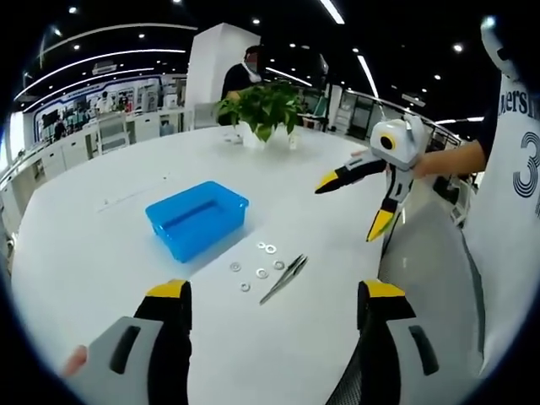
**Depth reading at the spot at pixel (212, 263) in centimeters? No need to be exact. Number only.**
26

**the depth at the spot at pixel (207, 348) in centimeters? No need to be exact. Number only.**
15

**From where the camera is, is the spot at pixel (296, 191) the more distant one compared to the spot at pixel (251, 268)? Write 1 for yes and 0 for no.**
1

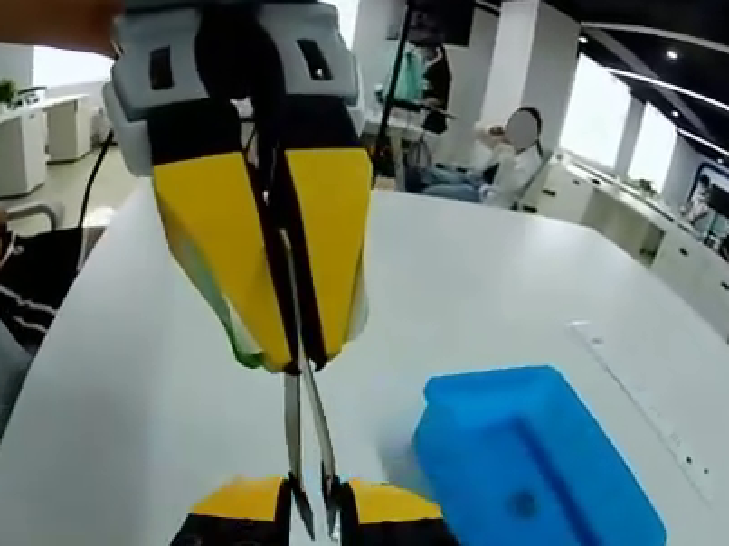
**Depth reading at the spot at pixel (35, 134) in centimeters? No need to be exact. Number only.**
206

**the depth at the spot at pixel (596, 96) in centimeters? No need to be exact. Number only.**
402

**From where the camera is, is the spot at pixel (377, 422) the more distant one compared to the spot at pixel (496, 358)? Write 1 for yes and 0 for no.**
0

